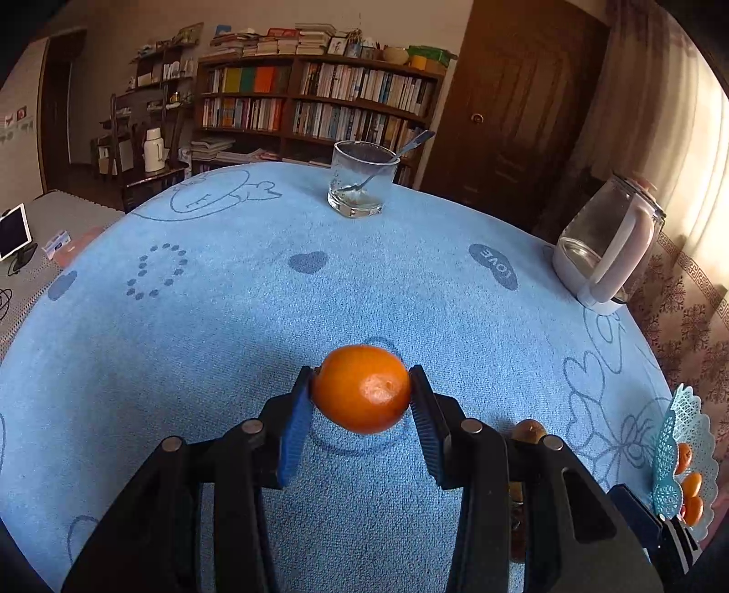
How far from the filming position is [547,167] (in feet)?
4.288

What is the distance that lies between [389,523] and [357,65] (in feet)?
5.666

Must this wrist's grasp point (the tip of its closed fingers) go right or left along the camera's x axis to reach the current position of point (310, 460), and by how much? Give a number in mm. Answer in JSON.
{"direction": "left", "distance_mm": 26}

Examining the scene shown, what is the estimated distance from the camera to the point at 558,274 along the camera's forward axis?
337 millimetres

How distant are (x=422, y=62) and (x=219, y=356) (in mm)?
1561

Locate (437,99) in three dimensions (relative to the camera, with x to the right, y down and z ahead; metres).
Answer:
(0.396, -1.056, 1.160)

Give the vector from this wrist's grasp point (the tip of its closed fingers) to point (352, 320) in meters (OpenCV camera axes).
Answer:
(-0.006, -0.021, 0.066)

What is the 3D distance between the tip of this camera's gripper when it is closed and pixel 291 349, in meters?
0.059

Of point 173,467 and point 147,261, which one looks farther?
point 147,261

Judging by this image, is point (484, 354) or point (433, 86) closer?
point (484, 354)

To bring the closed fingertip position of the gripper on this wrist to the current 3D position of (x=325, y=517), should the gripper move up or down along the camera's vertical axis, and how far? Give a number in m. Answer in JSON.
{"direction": "down", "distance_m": 0.070}

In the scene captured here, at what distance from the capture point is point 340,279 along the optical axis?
223 mm

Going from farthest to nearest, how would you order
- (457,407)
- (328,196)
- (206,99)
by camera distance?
(206,99) → (328,196) → (457,407)

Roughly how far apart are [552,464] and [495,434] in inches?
0.83

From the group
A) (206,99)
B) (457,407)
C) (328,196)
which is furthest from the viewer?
(206,99)

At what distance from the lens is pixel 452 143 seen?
56.11 inches

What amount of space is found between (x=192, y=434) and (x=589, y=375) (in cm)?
32.7

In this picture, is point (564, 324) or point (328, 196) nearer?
point (564, 324)

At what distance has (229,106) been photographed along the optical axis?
1.409 metres

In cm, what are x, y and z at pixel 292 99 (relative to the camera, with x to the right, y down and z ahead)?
(-40.6, -118.4, 130.3)

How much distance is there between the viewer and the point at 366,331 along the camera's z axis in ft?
0.633

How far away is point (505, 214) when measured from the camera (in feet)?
5.176

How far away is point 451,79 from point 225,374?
1.772 m

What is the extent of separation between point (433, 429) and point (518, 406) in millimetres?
136

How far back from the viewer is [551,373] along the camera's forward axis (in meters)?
0.198

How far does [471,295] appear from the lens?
9.82 inches

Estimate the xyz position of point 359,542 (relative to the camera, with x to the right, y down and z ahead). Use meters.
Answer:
(-0.001, 0.117, 0.098)
